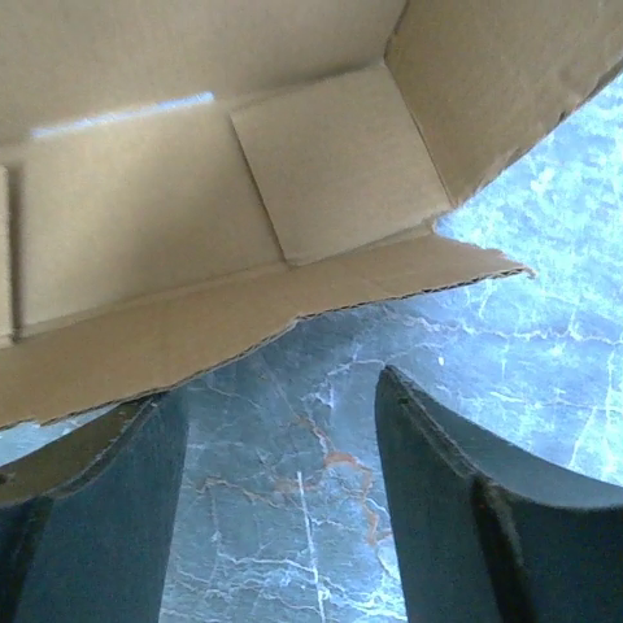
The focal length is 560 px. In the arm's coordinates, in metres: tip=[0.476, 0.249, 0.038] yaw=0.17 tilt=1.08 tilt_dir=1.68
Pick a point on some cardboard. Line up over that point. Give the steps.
Cardboard: at (218, 214)
Where the gripper would land: (272, 383)
Gap right in the picture ~ -0.018 m
Gap up in the picture ~ 0.054 m
Picture right, in the arm's axes = (cos(yaw), sin(yaw)) = (cos(0.17), sin(0.17)) = (0.986, 0.169)
Picture up, in the arm's axes = (-sin(yaw), cos(yaw)) = (-0.169, 0.986)
Move = gap right * picture right + gap up * picture up = -0.018 * (0.986, 0.169) + 0.054 * (-0.169, 0.986) = (-0.027, 0.050) m
Target = tip + move = (0.476, 0.249) + (-0.027, 0.050) = (0.449, 0.299) m
Distance to move = sqrt((-0.027)**2 + 0.050**2) = 0.057 m
Lined up already (within 0.02 m)? 0.057 >= 0.02, so no
